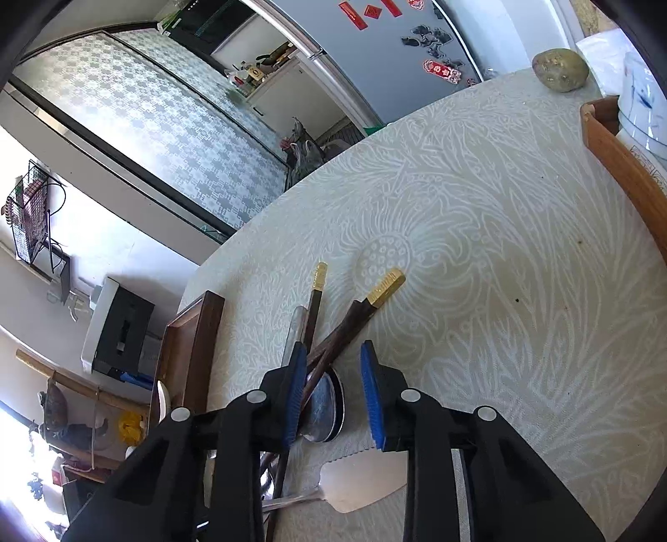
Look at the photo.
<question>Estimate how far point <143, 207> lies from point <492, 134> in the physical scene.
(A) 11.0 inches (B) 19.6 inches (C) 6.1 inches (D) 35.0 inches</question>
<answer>D</answer>
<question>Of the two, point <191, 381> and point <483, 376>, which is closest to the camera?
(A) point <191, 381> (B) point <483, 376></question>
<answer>B</answer>
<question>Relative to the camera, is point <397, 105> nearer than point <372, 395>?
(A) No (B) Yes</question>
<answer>A</answer>
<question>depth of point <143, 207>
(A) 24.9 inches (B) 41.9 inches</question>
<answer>A</answer>
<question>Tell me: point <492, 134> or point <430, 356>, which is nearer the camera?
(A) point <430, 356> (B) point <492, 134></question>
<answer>A</answer>
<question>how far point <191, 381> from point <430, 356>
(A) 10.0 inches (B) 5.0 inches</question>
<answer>A</answer>
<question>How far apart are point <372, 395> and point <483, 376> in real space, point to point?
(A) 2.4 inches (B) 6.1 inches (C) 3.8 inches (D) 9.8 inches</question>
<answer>A</answer>
